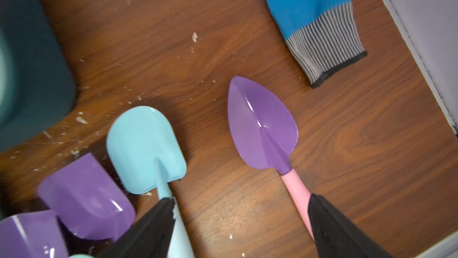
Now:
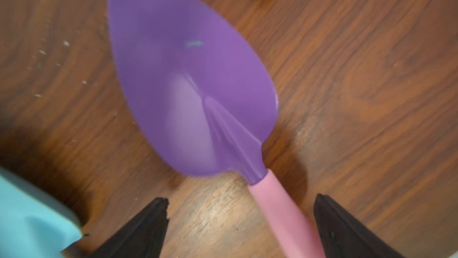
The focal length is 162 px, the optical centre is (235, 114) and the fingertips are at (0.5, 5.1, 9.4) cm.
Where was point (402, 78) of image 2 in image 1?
[367, 144]
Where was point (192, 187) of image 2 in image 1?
[247, 169]
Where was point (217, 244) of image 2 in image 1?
[250, 211]
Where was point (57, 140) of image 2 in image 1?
[189, 122]
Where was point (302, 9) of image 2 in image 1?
[323, 98]
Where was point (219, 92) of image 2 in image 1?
[270, 126]
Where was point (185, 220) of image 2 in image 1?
[236, 188]
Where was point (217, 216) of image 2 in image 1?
[255, 192]
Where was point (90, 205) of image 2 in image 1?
[190, 162]
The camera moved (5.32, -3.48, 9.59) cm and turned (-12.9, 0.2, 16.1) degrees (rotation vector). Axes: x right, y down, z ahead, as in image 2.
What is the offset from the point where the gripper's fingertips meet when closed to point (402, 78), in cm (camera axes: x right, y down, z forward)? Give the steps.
Match in image 1: (367, 144)
Lens distortion: small
Without the rotation = (367, 144) rotated by (12.9, -0.2, -16.1) degrees = (365, 70)
Disparity in x = 365 - 402 = -37 px
Pixels from centre = 365 - 235 = 130 px
Depth = (focal length * move right - pixels from centre * move ahead) / disparity = (162 * 5.32 - 130 * 9.59) / (-37) = (861.84 - 1246.7) / (-37) = -384.86 / (-37) = 10.4 cm
Right of the camera ~ 10.8 cm
Down from the camera ~ -2.2 cm
From the fingertips = (right, down, depth) - fingertips = (10.8, -2.2, 10.4) - (0.5, 5.1, 9.4) = (10.3, -7.3, 1.0) cm
Would the fingertips close on that exact spot? no
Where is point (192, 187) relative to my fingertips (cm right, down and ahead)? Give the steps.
Match in image 1: (247, 169)
Lens distortion: small
Without the rotation = (247, 169) rotated by (12.9, -0.2, -16.1) degrees = (255, 126)
Disparity in x = 255 - 192 = 63 px
Pixels from centre = 255 - 235 = 20 px
Depth = (focal length * move right - pixels from centre * move ahead) / disparity = (162 * 5.32 - 20 * 9.59) / 63 = (861.84 - 191.8) / 63 = 670.04 / 63 = 10.6 cm
Right of the camera ~ -2.8 cm
Down from the camera ~ 4.5 cm
From the fingertips = (right, down, depth) - fingertips = (-2.8, 4.5, 10.6) - (0.5, 5.1, 9.4) = (-3.3, -0.6, 1.2) cm
Would the fingertips close on that exact spot? maybe
